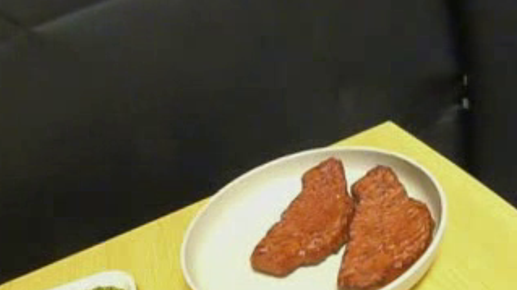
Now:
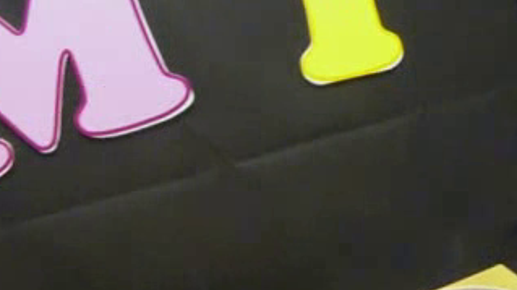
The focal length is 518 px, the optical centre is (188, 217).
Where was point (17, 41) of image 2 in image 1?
out of view
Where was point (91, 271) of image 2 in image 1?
out of view
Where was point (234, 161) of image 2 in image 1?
[28, 29]
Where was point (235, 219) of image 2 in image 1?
[41, 97]
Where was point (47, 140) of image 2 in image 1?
out of view
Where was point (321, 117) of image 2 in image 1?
out of view
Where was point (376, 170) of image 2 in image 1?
[217, 23]
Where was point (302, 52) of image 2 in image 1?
out of view
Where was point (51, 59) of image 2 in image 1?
out of view
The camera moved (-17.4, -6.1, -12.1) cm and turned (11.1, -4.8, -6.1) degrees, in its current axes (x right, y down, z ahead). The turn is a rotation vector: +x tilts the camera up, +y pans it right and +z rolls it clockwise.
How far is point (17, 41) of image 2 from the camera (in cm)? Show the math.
In image 1: out of view, so can't triangulate
Depth by eye ≈ 60.3 cm
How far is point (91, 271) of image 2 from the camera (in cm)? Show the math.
In image 1: out of view, so can't triangulate
Depth by eye ≈ 70.2 cm
